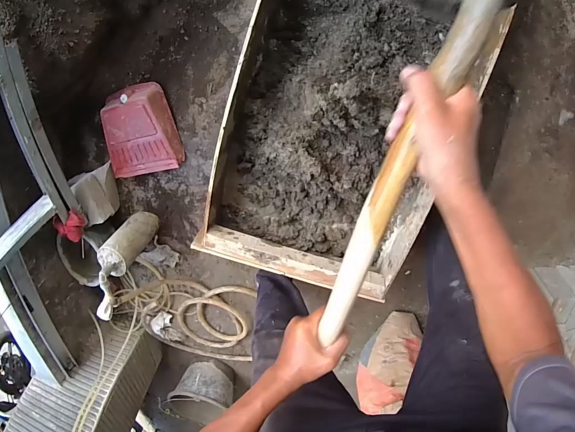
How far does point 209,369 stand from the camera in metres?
1.467

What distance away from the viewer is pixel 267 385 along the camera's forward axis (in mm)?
442

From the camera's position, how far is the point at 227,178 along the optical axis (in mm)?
856

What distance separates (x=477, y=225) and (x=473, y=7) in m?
0.215

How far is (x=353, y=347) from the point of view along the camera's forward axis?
4.361ft

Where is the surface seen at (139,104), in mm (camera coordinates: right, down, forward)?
(-453, -333, 921)

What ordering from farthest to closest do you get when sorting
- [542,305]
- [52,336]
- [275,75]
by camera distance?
[52,336], [275,75], [542,305]

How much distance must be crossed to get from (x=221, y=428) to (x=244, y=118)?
63.5 centimetres

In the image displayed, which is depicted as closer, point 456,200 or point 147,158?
point 456,200

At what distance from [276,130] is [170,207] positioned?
0.570 m

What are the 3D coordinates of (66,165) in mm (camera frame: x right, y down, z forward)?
(-862, -204, 1111)

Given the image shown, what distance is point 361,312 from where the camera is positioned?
124.9cm

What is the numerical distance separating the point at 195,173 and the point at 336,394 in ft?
2.546

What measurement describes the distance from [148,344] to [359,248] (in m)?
1.356

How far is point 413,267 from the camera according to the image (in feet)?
3.631

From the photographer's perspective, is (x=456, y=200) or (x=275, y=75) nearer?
(x=456, y=200)

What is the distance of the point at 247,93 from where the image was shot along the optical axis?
74.6 centimetres

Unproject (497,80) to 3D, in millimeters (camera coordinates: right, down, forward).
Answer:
(567, -397, 773)

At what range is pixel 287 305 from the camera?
2.882ft

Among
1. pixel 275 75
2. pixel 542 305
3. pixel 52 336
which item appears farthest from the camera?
pixel 52 336

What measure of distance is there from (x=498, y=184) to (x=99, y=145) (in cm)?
133.1

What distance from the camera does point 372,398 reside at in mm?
1020
